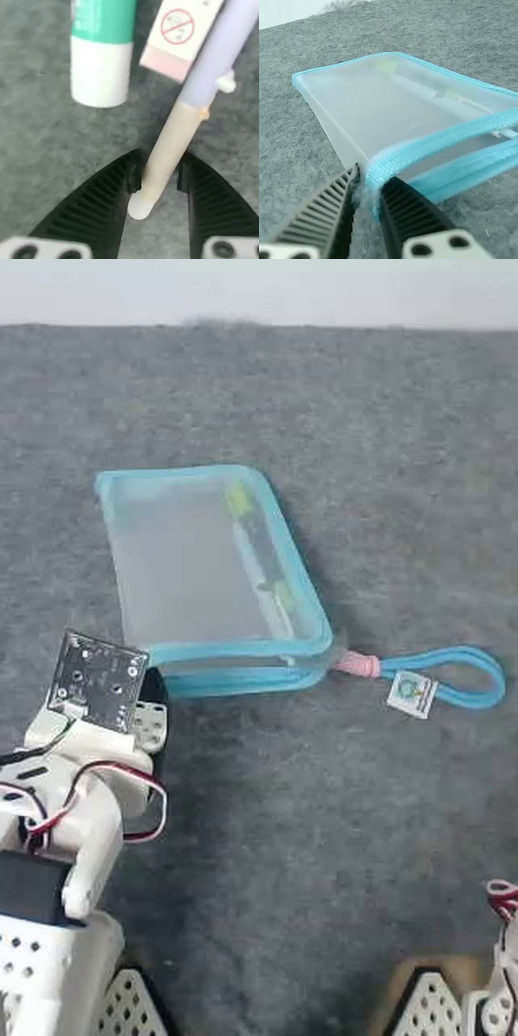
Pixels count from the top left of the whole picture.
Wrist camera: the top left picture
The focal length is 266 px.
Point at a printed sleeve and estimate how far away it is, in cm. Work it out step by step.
Pixel: (188, 22)
Endpoints: (160, 6), (208, 30)
Size in the image = sqrt((208 - 160)^2 + (30 - 6)^2) = 54 px
Real size ≈ 1.6 cm
Distance from the camera = focal length * real size / size in the image = 266 * 1.6 / 54 = 7.9 cm
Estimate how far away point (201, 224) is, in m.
0.086
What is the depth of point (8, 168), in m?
0.128
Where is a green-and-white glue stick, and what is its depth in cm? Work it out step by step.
Pixel: (101, 34)
Endpoints: (70, 40), (132, 41)
Size in the image = sqrt((132 - 70)^2 + (41 - 40)^2) = 62 px
Real size ≈ 2.0 cm
Distance from the camera = focal length * real size / size in the image = 266 * 2.0 / 62 = 8.6 cm
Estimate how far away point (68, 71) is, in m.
0.106
